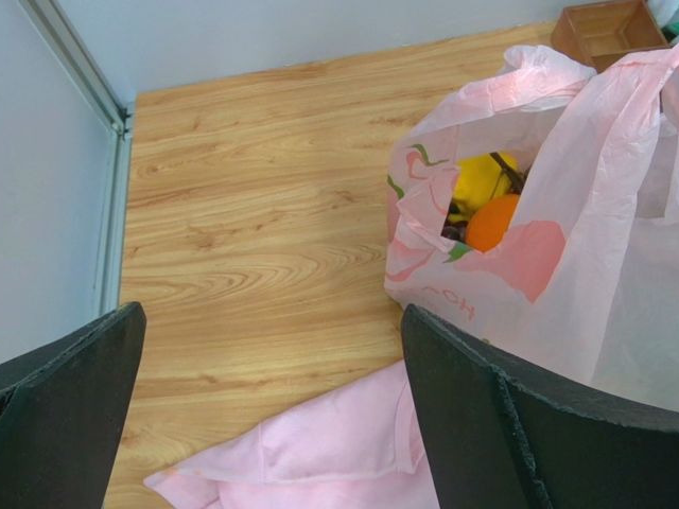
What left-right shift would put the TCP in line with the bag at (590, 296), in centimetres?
16.5 centimeters right

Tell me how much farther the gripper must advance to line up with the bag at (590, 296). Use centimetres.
5.6 centimeters

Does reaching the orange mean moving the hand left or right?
right

